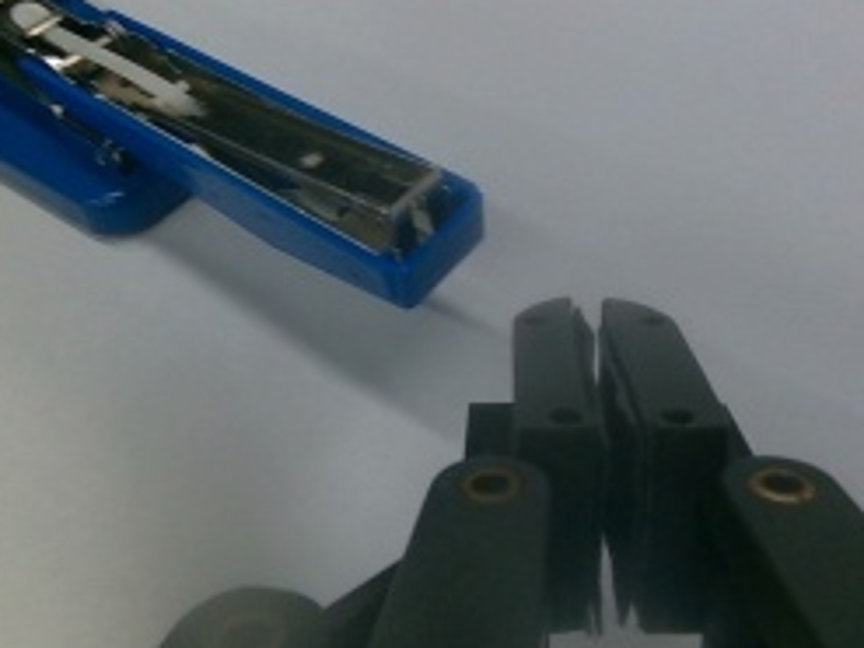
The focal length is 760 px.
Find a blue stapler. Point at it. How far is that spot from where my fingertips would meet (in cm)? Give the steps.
Where the fingertips would meet: pixel (580, 358), depth ≈ 11.2 cm
Blue stapler: pixel (117, 120), depth ≈ 15.6 cm
Forward = object depth - fingertip depth = 15.6 - 11.2 = 4.4 cm
Right of the fingertips ≈ -9.2 cm
Down from the fingertips ≈ -4.6 cm
Straight-line distance = √(forward² + right² + down²) = √(4.4² + (-9.2)² + (-4.6)²) = 11.2 cm
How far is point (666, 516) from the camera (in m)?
0.074
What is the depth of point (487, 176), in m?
0.188
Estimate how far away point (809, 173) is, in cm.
18.7
